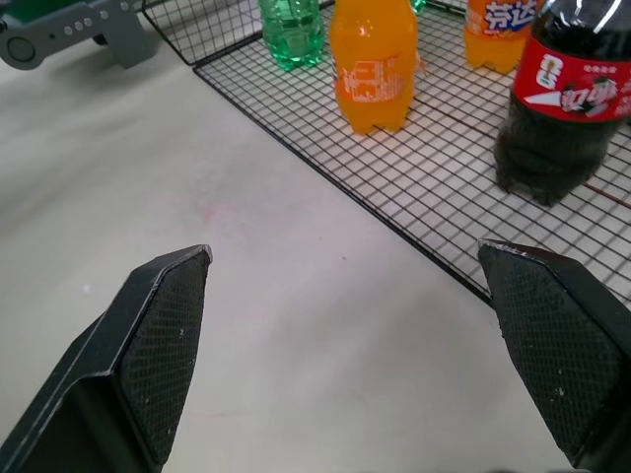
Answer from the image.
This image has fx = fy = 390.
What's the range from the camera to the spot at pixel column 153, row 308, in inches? ~2.7 inches
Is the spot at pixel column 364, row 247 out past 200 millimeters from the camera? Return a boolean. True
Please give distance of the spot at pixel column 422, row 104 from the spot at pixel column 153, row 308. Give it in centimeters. ~31.0 centimeters
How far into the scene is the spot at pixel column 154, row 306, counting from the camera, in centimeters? ~6.8 centimeters
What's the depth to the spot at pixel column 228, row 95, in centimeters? ~37.5 centimeters
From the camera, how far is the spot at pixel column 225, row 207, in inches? ~11.0 inches
